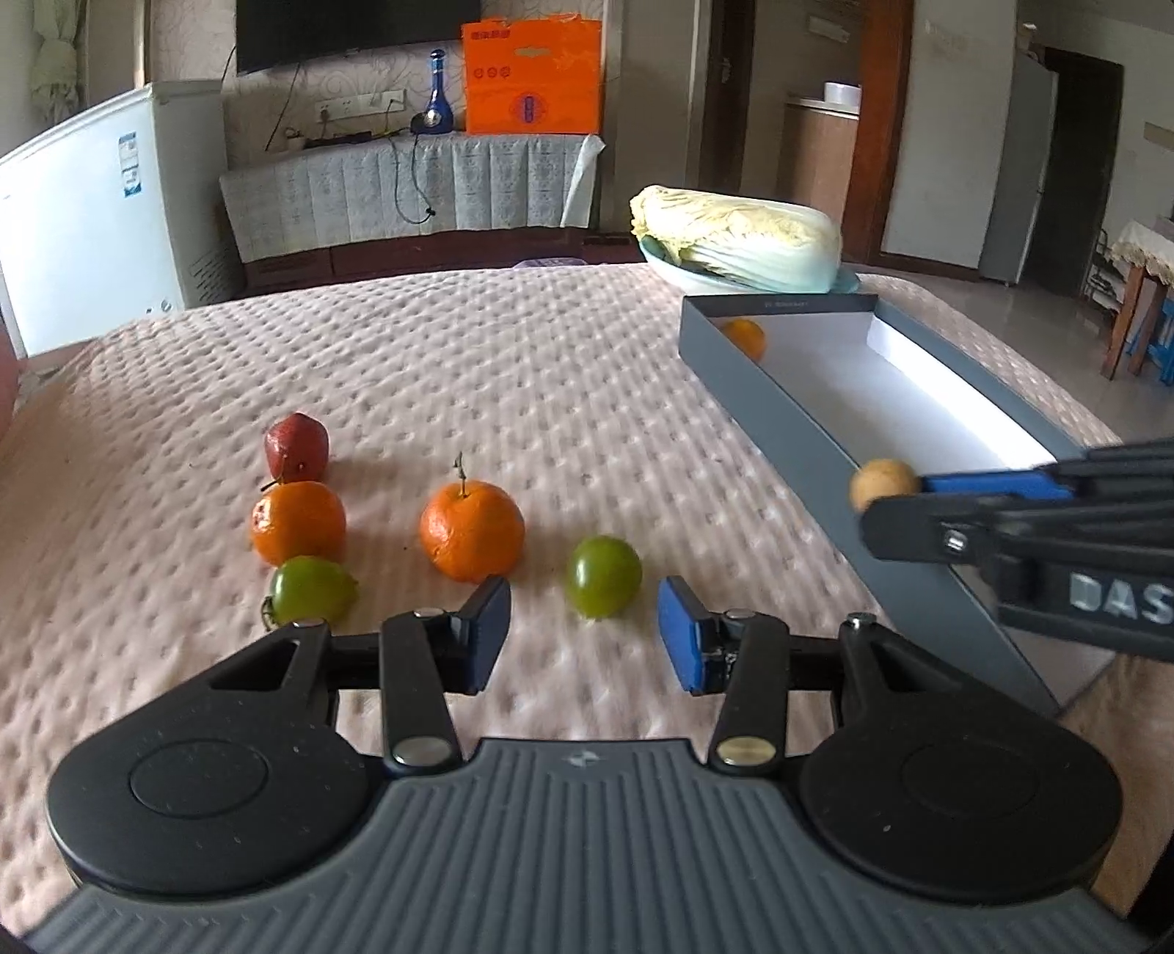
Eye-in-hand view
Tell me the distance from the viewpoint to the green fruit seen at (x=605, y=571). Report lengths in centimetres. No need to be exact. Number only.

18

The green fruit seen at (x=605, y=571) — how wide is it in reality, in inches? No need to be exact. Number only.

1

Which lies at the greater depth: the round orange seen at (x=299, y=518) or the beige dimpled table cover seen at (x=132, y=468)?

beige dimpled table cover

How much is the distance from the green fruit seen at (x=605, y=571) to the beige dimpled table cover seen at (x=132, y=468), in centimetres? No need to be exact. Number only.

28

